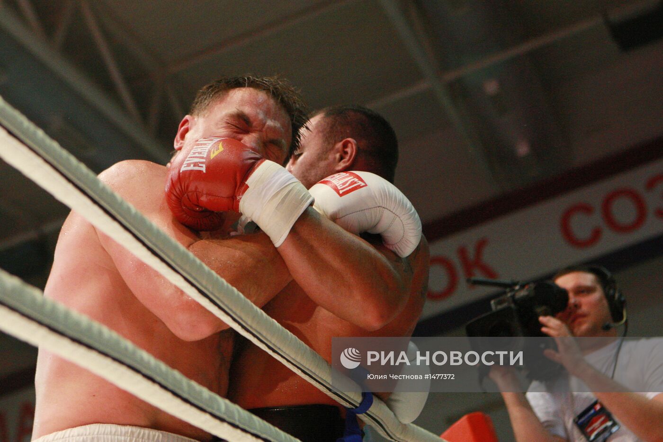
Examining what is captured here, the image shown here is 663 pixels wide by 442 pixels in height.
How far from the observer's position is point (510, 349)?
7.23 feet

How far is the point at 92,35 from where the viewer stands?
4.22 meters

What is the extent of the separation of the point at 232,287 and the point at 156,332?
317mm

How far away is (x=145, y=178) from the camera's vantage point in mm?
1088

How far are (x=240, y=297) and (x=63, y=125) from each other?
11.9 feet

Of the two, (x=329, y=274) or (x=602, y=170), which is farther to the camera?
(x=602, y=170)

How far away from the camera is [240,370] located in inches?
47.3

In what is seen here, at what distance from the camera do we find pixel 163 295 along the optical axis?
94 centimetres

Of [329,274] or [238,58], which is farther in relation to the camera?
[238,58]

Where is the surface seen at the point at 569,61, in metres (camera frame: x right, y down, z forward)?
(1.90, -1.27, 5.09)

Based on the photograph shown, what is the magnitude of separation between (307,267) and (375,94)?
427cm

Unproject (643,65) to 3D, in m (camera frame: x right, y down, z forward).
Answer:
(2.46, -1.23, 5.04)

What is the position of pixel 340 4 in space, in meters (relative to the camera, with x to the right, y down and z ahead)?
(0.06, -1.48, 4.35)

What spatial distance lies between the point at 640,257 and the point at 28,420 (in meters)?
4.73

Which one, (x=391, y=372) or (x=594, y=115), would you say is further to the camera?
(x=594, y=115)

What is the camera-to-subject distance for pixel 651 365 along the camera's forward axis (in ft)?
6.61

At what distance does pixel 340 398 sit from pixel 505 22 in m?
3.68

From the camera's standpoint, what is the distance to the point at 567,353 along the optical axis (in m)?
2.06

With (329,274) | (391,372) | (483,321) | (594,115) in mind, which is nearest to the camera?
(329,274)

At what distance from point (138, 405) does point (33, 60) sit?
3165mm

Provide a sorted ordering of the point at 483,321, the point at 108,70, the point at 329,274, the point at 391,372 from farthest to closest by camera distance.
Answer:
1. the point at 108,70
2. the point at 483,321
3. the point at 391,372
4. the point at 329,274

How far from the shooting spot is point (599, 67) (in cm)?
516

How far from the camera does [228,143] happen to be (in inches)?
39.7
